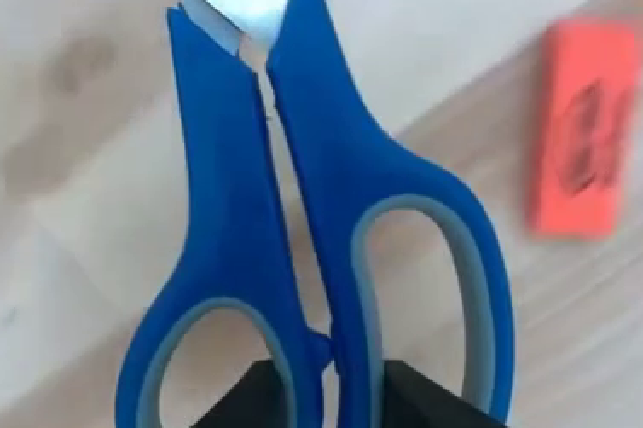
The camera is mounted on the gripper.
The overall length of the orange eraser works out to 5.2 cm.
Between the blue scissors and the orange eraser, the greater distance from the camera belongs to the orange eraser.
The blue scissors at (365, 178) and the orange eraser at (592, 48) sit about 8.4 cm from each other.
